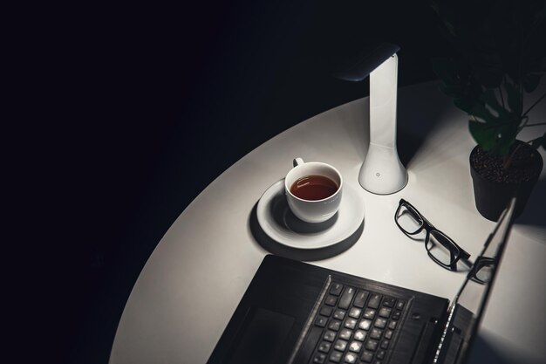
If you stretched a string from the eyeglasses lens at (441, 248) straight to the black plant pot at (503, 189), how long would it be? I need it in meters.
approx. 0.12 meters
What's the camera's distance to the desk lamp at (380, 118)? I need it in meters.
approx. 1.38 meters
What's the z-distance of the spot at pixel (355, 127) from the camera? I need it in meters.
approx. 1.55 meters
Give the depth of the black plant pot at (503, 189) relative to the camera. I need it in meters.
approx. 1.30 meters
